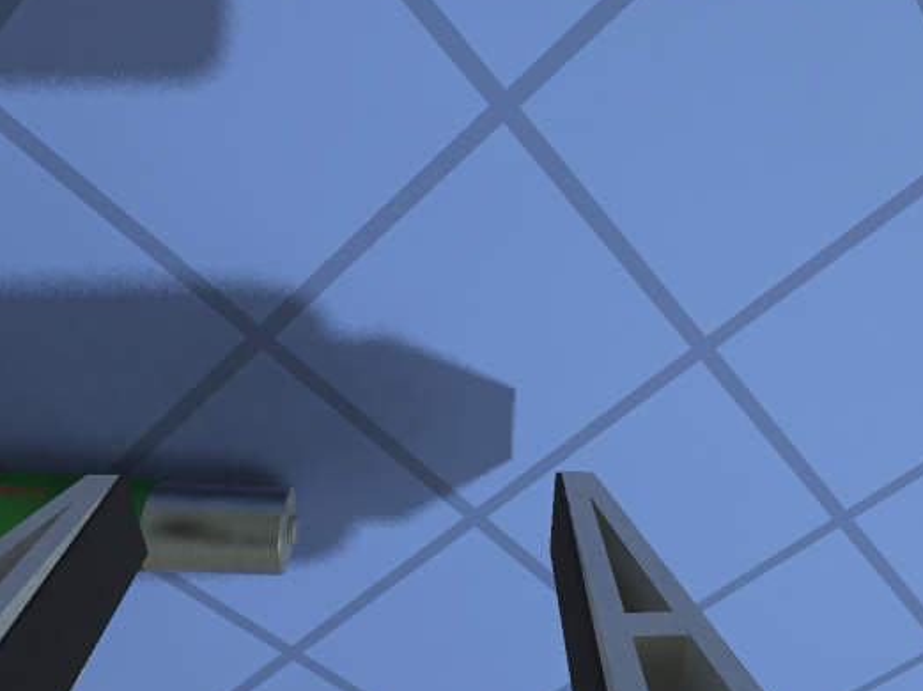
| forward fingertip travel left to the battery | 1 cm |
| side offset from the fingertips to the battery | 3 cm to the left |
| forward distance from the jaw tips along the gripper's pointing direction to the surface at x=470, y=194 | 2 cm |
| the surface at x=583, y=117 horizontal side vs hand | right |
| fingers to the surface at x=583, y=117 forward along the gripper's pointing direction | 2 cm |
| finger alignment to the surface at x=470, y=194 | 2 cm to the right, 4 cm up |
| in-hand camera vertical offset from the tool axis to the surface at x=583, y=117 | 5 cm up |
